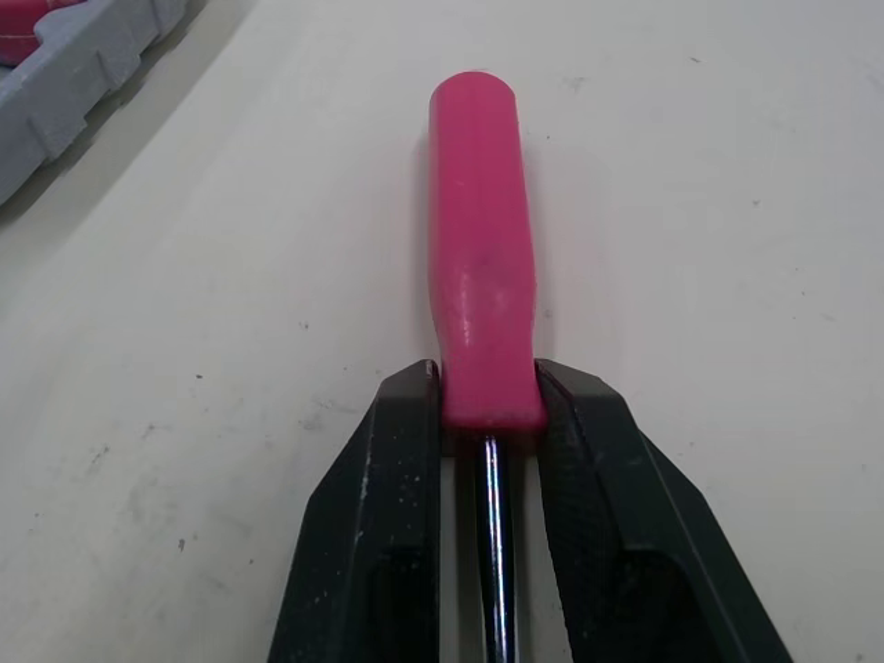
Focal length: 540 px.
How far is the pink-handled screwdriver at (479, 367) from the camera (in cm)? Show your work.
Actual size ≈ 1.5 cm
Endpoints: (442, 370), (533, 364)
Apparent size = √((533 − 442)² + (370 − 364)²) = 91 px
Depth = focal length × actual size / apparent size = 540 × 1.5 / 91 = 8.9 cm
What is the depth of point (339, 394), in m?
0.101
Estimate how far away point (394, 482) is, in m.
0.064
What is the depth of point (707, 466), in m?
0.095
